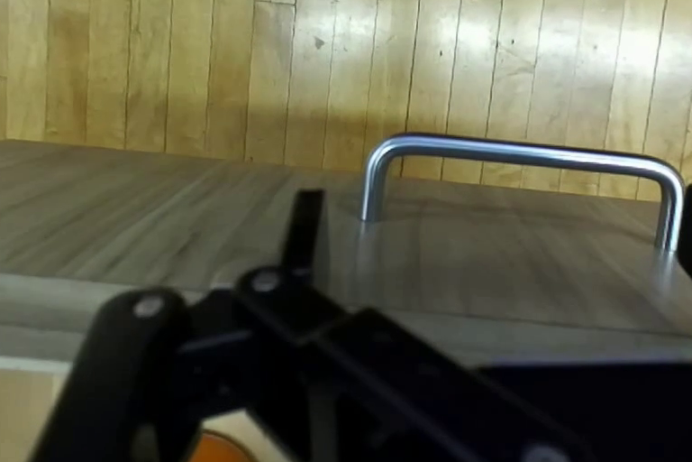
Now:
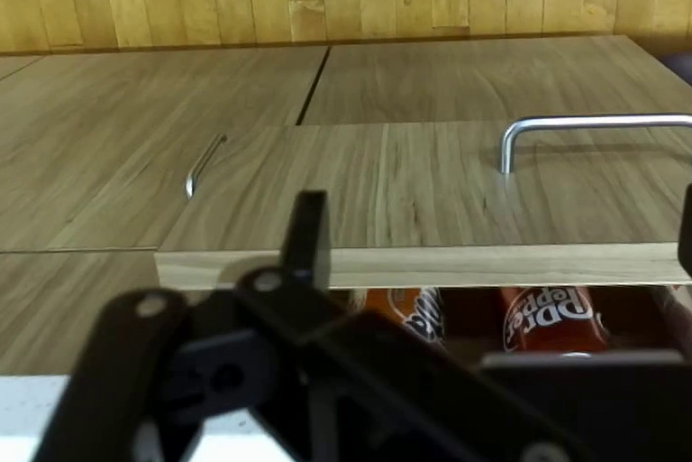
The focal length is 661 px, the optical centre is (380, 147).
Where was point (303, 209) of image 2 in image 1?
on the gripper
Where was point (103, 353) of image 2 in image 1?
on the gripper
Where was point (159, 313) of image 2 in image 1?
on the gripper
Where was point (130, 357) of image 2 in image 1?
on the gripper
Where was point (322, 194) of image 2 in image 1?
on the gripper
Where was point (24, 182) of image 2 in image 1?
out of view
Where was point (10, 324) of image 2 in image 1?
out of view
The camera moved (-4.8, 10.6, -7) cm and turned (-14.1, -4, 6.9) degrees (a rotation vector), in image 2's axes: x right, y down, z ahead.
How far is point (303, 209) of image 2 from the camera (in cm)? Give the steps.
In image 1: it moves with the camera, so can't triangulate
Depth ~ 14.2 cm
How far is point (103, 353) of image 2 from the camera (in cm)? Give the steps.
In image 1: it moves with the camera, so can't triangulate
Depth ~ 9.7 cm
